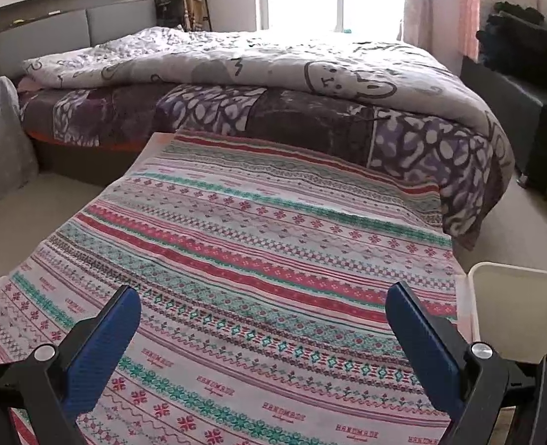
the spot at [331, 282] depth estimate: 36.6 cm
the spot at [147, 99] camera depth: 73.3 cm
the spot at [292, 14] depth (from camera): 222.4 cm
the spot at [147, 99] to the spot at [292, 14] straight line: 216.8 cm
